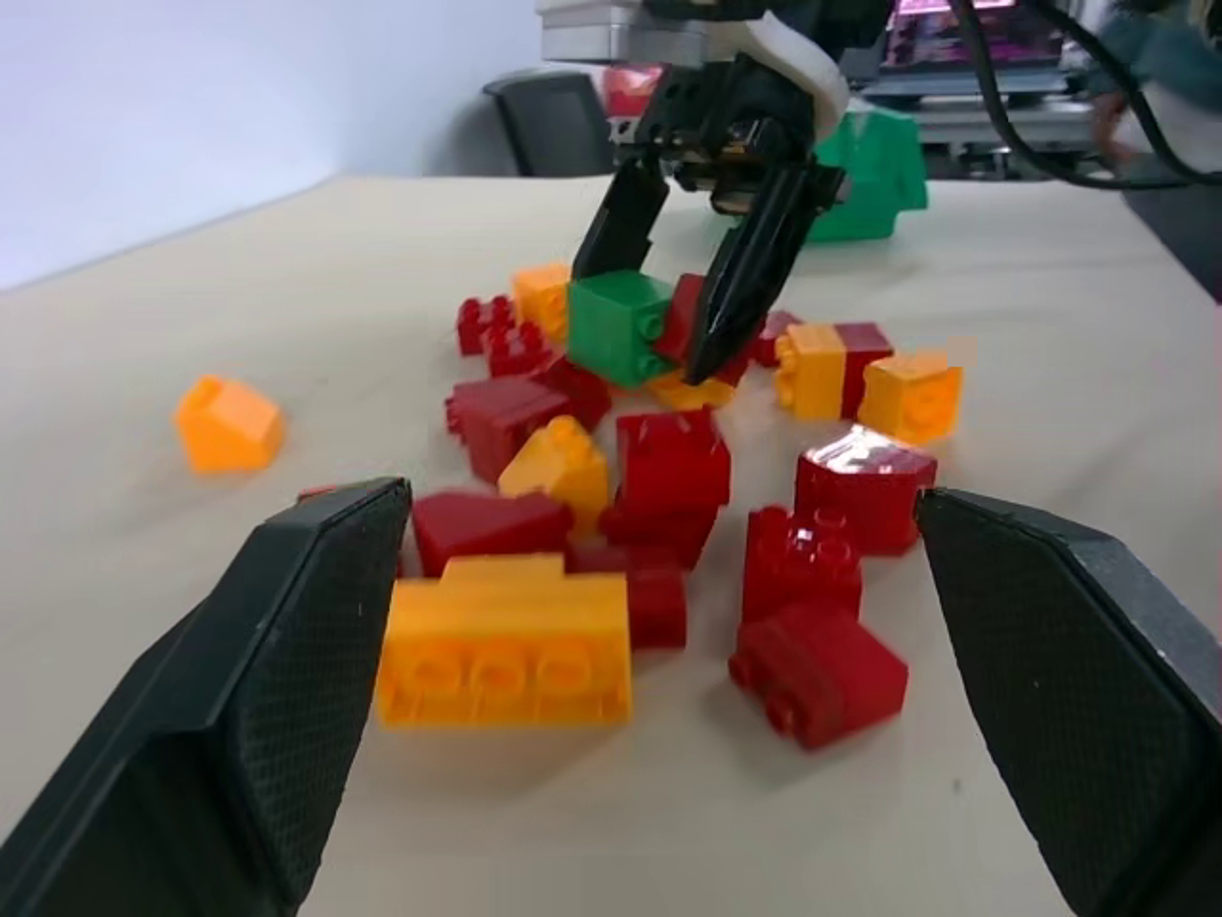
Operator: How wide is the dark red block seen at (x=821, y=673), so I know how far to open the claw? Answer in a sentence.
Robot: A grasp on the dark red block seen at (x=821, y=673) requires a jaw opening of about 3 centimetres.
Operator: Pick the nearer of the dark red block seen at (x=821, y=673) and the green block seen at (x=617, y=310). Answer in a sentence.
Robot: Of the green block seen at (x=617, y=310) and the dark red block seen at (x=821, y=673), the one nearer the lens is the dark red block.
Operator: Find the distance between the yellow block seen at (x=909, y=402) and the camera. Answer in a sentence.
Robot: Relative to the camera, the yellow block seen at (x=909, y=402) sits at a depth of 25 centimetres.
